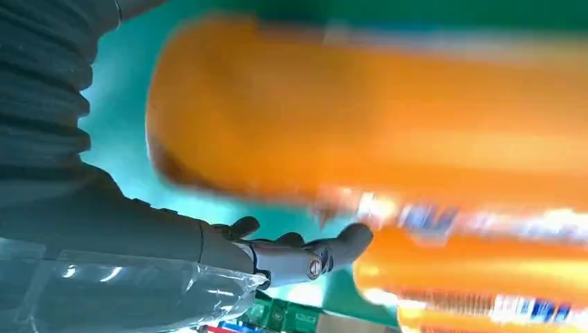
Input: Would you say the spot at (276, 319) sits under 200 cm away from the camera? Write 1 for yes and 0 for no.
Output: 0
